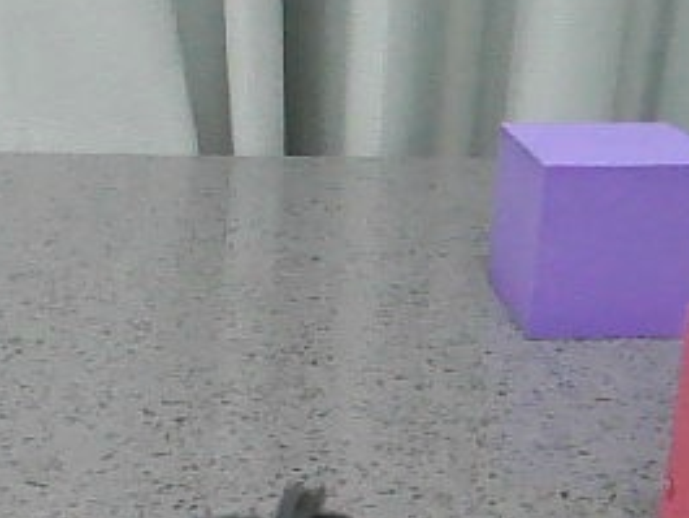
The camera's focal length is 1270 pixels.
Need depth of the point at (x=438, y=110) from the camera.
(A) 19.6 centimetres
(B) 36.7 centimetres
(C) 10.5 centimetres
(D) 68.7 centimetres
D

What distance is the point at (x=128, y=175) from the camera at?
(A) 115.7 centimetres
(B) 428.2 centimetres
(C) 60.1 centimetres
(D) 222.6 centimetres
C

Which is farther out, the point at (x=578, y=449) or the point at (x=352, y=316)?
(A) the point at (x=352, y=316)
(B) the point at (x=578, y=449)
A

